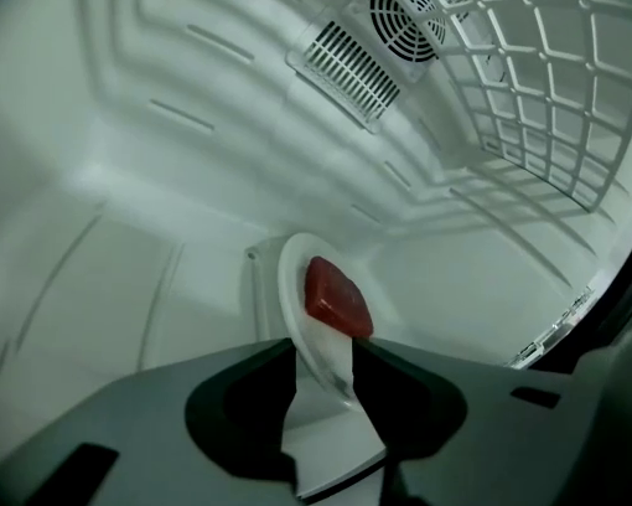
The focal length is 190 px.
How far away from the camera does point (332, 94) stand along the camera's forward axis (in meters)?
0.125

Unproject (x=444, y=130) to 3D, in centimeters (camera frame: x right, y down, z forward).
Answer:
(14.6, -14.0, 16.4)

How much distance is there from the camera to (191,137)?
119 millimetres

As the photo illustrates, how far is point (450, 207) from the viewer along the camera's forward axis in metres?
0.192

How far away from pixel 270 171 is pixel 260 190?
0.79 inches

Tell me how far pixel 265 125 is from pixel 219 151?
4.3cm

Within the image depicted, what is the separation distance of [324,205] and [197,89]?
0.153 metres

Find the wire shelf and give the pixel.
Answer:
[553, 75]

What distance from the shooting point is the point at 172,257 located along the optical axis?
0.117m

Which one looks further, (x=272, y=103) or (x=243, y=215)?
(x=243, y=215)

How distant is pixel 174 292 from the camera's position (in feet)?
0.340

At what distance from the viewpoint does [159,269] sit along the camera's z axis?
0.343ft

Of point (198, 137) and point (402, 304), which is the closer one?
point (198, 137)

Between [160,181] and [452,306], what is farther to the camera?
[452,306]

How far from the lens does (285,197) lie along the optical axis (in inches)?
7.05

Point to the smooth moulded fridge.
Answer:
(118, 138)

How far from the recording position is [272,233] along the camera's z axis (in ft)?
0.649

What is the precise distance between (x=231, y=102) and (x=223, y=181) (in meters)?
0.066

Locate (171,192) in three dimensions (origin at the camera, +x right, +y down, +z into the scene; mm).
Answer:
(-126, -50, 138)
